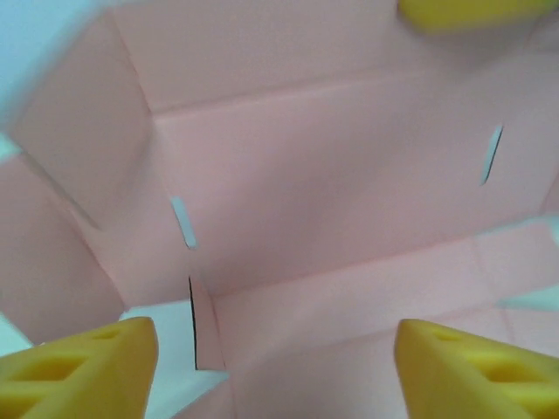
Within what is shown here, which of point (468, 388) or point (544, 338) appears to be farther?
point (544, 338)

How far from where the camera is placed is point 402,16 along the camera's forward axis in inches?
4.44

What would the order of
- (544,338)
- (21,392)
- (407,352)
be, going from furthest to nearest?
(544,338)
(407,352)
(21,392)

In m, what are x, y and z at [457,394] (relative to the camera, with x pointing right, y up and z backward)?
(0.035, -0.035, -0.065)

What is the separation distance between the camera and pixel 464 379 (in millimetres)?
63

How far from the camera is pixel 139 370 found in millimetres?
83

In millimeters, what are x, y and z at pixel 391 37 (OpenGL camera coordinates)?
(40, 59, -117)

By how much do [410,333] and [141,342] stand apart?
0.07m

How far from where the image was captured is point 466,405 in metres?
0.06

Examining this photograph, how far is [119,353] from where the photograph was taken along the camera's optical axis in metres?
0.07

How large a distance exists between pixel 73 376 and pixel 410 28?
13.5 cm

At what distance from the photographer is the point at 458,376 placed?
0.06 m

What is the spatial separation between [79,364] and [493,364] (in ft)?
0.28

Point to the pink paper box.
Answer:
(332, 175)

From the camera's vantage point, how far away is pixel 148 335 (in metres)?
0.09

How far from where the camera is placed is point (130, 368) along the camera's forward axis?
78mm

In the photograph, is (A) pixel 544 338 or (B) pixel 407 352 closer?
(B) pixel 407 352

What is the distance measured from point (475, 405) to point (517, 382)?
1.1 centimetres
